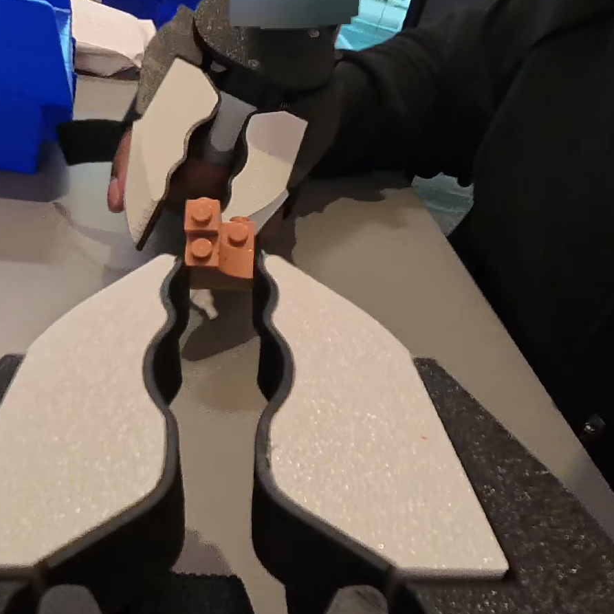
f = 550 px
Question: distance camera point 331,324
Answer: 0.104 metres.

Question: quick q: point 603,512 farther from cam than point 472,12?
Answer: No.

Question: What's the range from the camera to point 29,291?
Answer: 0.244 metres.

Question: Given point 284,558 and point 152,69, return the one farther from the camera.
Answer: Point 152,69.

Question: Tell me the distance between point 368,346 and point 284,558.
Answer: 0.040 metres.

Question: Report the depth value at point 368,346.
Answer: 0.100 metres.

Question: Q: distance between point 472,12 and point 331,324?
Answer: 0.430 metres.

